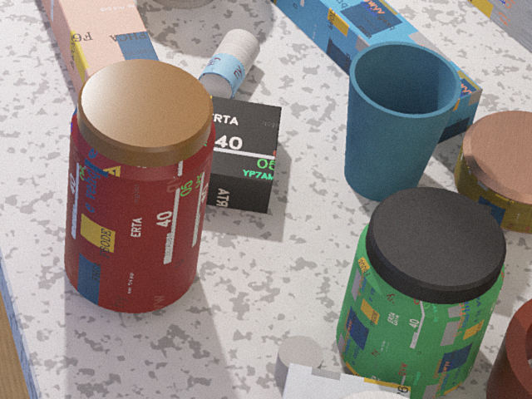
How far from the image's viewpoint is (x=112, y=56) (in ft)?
3.314

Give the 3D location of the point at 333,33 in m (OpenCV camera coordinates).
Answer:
(0.047, -0.114, 1.077)

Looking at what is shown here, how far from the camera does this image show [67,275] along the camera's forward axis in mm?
918

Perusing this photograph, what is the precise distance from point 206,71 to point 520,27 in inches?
9.54

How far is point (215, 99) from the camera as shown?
100.7 cm

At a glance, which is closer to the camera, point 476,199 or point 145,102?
point 145,102

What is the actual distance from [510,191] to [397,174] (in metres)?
0.071

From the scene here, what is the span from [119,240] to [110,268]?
2.6cm

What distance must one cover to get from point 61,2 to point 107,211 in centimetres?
24.2

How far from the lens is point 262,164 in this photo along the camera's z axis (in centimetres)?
97.1

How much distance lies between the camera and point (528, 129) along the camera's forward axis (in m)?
1.015

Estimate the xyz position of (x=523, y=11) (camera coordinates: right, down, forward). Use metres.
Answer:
(0.183, -0.134, 1.112)

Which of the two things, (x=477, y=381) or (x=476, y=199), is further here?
(x=476, y=199)

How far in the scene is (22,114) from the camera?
101.6 centimetres

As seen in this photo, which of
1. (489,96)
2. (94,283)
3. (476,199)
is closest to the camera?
(94,283)

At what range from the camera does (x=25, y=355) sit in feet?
2.920

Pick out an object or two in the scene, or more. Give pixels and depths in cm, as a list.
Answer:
- cup [388,135]: 94.9 cm
- jar [137,184]: 82.9 cm

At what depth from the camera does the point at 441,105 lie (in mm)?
981
